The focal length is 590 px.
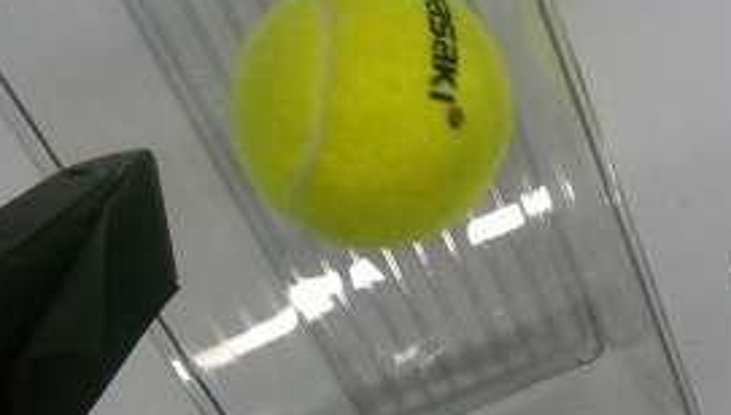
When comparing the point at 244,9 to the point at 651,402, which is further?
the point at 651,402

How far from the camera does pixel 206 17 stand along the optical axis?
176 mm

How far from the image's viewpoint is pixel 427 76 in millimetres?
114

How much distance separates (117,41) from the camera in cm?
17.9

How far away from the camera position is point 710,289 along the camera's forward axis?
0.20 meters

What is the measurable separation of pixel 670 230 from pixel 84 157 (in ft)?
0.62

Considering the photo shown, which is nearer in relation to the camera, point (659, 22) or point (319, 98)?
point (319, 98)

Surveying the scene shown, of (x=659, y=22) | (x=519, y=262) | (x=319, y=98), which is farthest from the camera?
(x=519, y=262)

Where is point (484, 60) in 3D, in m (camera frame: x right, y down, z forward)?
(0.025, -0.031, 0.121)

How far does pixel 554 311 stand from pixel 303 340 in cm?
8.7

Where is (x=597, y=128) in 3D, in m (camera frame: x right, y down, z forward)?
(0.074, -0.026, 0.180)

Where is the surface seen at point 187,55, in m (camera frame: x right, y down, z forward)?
(-0.052, -0.045, 0.179)

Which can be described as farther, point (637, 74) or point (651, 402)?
point (651, 402)

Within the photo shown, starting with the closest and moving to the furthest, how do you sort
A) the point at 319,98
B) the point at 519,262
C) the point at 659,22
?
the point at 319,98 → the point at 659,22 → the point at 519,262

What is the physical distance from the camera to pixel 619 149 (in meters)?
0.18

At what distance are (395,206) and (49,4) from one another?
12.3 centimetres

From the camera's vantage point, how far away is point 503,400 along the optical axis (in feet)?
0.69

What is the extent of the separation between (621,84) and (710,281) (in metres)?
0.08

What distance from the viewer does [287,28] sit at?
122 mm

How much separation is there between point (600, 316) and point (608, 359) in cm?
1.9

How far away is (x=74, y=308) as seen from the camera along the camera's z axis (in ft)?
0.23

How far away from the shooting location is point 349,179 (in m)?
0.12

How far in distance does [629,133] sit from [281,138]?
118 mm
